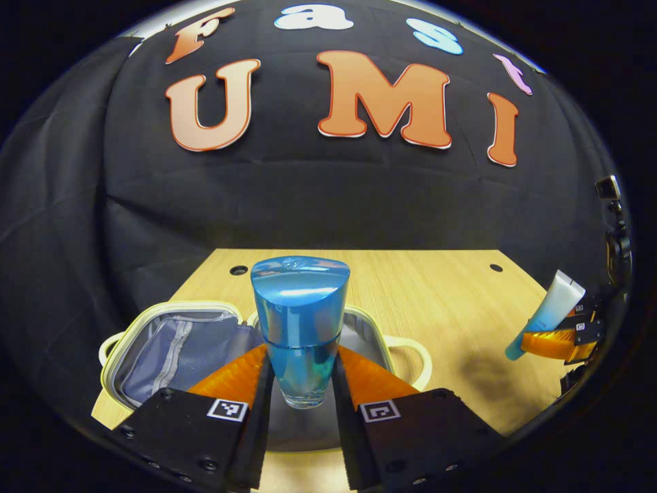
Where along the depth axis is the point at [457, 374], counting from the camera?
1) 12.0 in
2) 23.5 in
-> 1
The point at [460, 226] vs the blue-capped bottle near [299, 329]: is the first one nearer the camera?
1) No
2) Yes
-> 1
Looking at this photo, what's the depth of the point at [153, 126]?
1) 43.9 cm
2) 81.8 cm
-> 1
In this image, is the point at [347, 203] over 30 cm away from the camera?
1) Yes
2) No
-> 1
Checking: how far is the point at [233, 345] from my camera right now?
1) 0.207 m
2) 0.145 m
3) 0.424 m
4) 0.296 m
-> 4
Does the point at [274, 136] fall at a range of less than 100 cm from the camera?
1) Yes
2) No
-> 1
